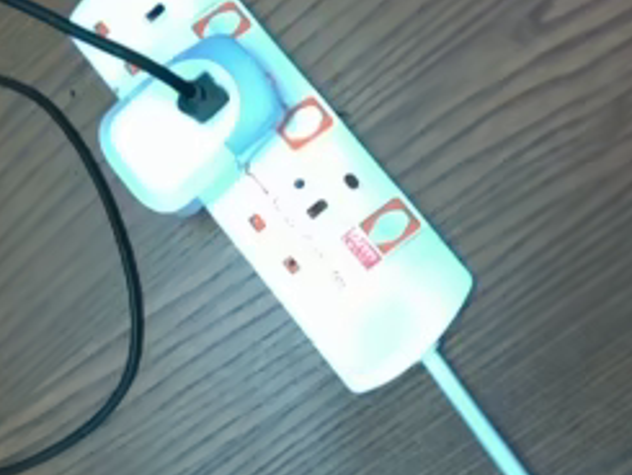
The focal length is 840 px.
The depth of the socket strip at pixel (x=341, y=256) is 340mm.
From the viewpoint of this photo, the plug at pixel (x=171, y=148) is 316mm away.
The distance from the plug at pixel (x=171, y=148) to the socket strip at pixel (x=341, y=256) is 80mm.
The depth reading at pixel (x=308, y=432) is 363mm.
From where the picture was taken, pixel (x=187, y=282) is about 371mm away.
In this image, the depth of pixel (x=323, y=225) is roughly 341mm.
